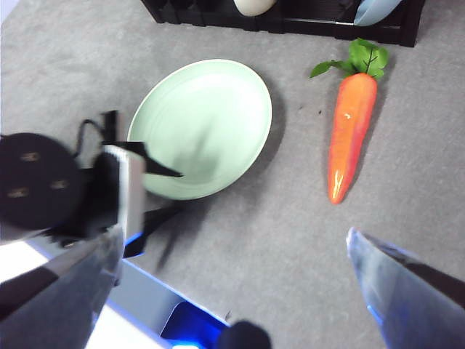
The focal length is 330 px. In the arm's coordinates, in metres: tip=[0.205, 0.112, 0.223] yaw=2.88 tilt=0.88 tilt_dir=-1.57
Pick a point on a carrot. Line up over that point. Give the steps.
Carrot: at (351, 131)
Where the gripper would land: (302, 298)
Offset right in the picture ~ 0.066 m
Offset up in the picture ~ 0.154 m
Picture right, in the arm's axes = (cos(yaw), sin(yaw)) = (cos(2.88), sin(2.88)) = (-0.966, 0.259)
Picture up, in the arm's axes = (-sin(yaw), cos(yaw)) = (-0.259, -0.966)
Move = offset right * picture right + offset up * picture up = 0.066 * (-0.966, 0.259) + 0.154 * (-0.259, -0.966) = (-0.104, -0.132) m
New position = tip + move = (0.205, 0.112) + (-0.104, -0.132) = (0.101, -0.020) m
Length of the move = sqrt((-0.104)**2 + (-0.132)**2) = 0.168 m
Lined up before moving (within 0.02 m)? 0.168 >= 0.02, so no
